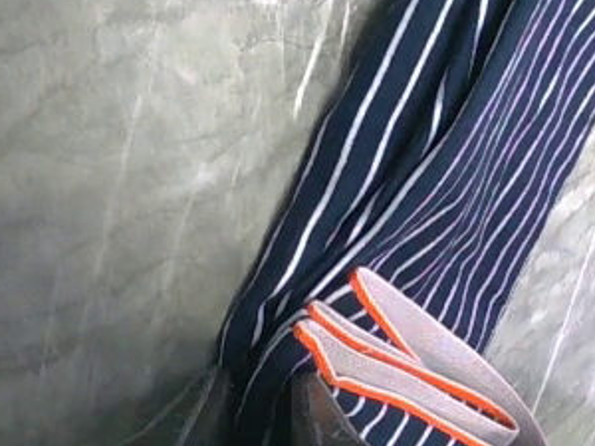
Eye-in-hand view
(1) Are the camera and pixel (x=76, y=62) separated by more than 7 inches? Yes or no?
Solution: No.
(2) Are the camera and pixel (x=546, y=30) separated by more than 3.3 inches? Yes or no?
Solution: Yes.
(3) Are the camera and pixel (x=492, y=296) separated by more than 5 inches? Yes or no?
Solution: Yes.
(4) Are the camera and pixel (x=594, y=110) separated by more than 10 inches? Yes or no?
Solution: No.
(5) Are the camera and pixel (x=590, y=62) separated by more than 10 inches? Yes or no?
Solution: No.
